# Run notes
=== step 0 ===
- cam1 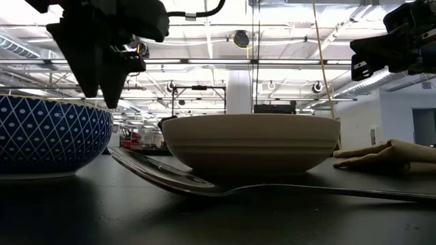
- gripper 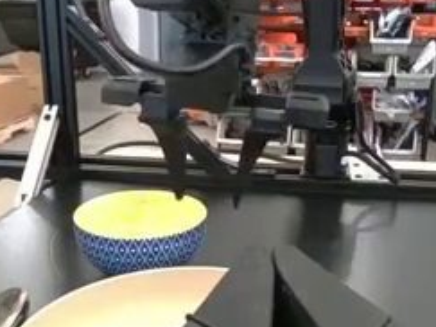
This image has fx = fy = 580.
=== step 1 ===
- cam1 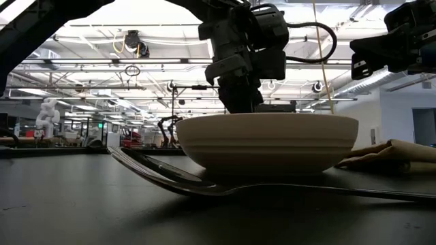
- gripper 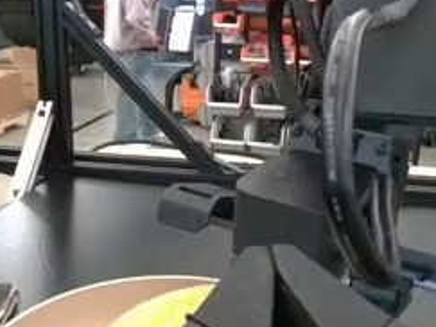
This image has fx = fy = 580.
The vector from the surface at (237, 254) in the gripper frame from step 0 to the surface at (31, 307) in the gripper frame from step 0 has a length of 20 centimeters.
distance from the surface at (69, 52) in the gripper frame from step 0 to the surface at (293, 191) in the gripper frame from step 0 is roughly 34 centimeters
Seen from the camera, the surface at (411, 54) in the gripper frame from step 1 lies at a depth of 20 centimeters.
